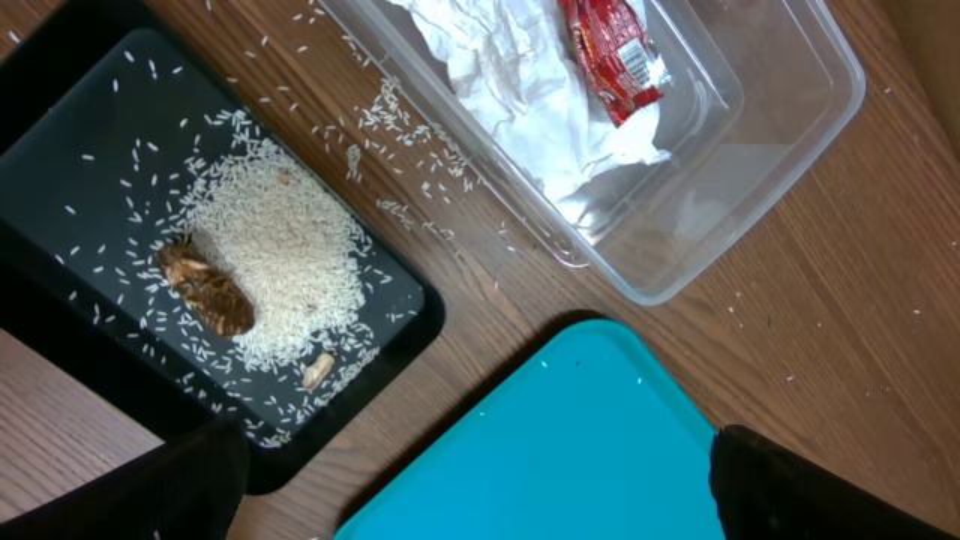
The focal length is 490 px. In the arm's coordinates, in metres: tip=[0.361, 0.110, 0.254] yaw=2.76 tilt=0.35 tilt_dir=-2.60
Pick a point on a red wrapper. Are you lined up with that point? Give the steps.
Red wrapper: pixel (621, 65)
Where the gripper would land: (404, 257)
Gap right in the image ~ 0.140 m
Gap up in the image ~ 0.127 m
Image right, in the arm's axes = (cos(yaw), sin(yaw)) = (cos(2.76), sin(2.76)) = (-0.928, 0.372)
Image up, in the arm's axes = (-sin(yaw), cos(yaw)) = (-0.372, -0.928)
Move = gap right * image right + gap up * image up = 0.140 * (-0.928, 0.372) + 0.127 * (-0.372, -0.928) = (-0.177, -0.066) m
Target = tip + move = (0.361, 0.110) + (-0.177, -0.066) = (0.184, 0.044) m
Length of the move = sqrt((-0.177)**2 + (-0.066)**2) = 0.189 m
Lined up (within 0.02 m)? 0.189 >= 0.02, so no
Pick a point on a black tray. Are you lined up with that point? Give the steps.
Black tray: pixel (71, 119)
Where the gripper would land: (404, 257)
Gap right in the image ~ -0.191 m
Gap up in the image ~ 0.086 m
Image right, in the arm's axes = (cos(yaw), sin(yaw)) = (cos(2.76), sin(2.76)) = (-0.928, 0.372)
Image up, in the arm's axes = (-sin(yaw), cos(yaw)) = (-0.372, -0.928)
Move = gap right * image right + gap up * image up = -0.191 * (-0.928, 0.372) + 0.086 * (-0.372, -0.928) = (0.145, -0.151) m
Target = tip + move = (0.361, 0.110) + (0.145, -0.151) = (0.506, -0.041) m
Length of the move = sqrt(0.145**2 + (-0.151)**2) = 0.209 m
Lined up (within 0.02 m)? 0.209 >= 0.02, so no
